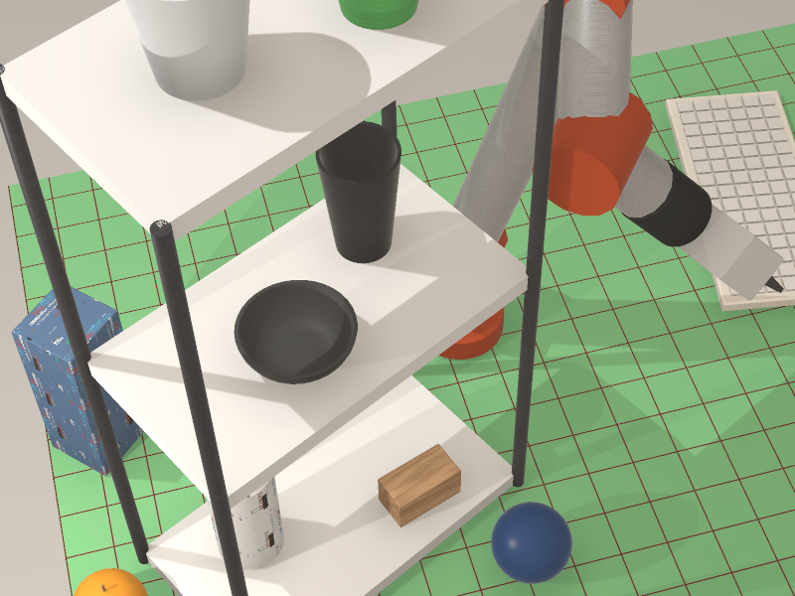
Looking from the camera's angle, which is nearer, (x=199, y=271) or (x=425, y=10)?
(x=425, y=10)

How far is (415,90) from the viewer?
2745 millimetres

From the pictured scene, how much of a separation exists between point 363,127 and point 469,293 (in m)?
0.155

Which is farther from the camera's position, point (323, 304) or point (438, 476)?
point (438, 476)

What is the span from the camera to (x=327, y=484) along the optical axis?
1472 millimetres

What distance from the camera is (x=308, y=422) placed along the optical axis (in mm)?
1154

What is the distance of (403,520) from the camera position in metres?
1.433

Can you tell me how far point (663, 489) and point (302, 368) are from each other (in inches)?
18.21

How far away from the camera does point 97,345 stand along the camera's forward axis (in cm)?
138.3

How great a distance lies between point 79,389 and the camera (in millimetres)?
1387

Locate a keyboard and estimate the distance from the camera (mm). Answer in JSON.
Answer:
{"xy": [743, 175], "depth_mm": 1704}

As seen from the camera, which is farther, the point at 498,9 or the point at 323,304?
the point at 323,304

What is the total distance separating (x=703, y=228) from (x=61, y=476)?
2.191ft

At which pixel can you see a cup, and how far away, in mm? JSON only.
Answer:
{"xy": [361, 201], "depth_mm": 1175}

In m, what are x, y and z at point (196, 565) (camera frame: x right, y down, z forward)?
(-0.184, 0.245, 1.422)

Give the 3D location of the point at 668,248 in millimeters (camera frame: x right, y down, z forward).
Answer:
(290, -53, 1664)

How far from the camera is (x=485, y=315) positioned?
122.5 cm

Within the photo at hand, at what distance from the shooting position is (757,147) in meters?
1.732

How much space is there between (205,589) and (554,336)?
17.54 inches
